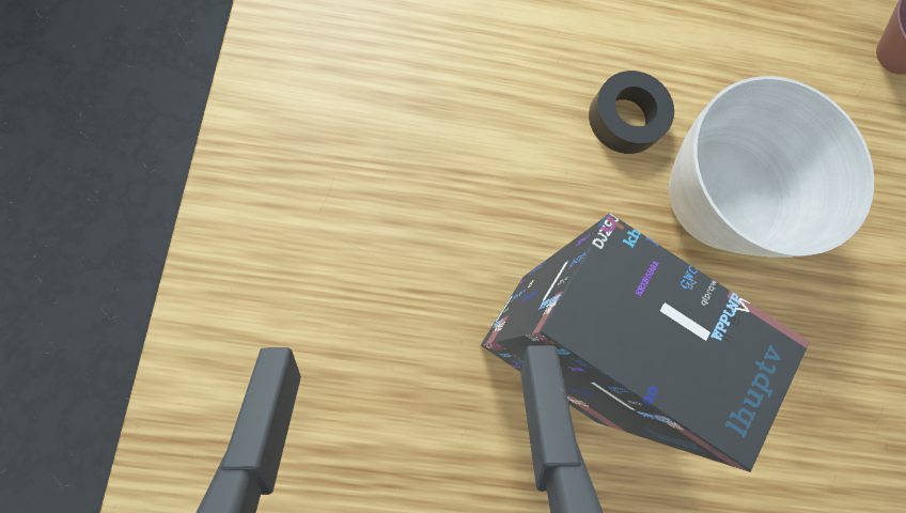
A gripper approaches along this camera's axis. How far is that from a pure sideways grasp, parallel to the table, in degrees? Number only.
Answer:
77
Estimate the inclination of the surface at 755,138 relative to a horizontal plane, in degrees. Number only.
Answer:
70
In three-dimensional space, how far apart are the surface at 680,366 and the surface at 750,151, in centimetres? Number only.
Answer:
26.9
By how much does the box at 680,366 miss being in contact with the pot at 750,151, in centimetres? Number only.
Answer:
7.9
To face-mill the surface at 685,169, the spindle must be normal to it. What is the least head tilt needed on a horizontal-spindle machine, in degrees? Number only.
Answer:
11
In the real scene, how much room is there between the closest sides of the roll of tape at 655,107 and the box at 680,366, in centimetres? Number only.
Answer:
12.2
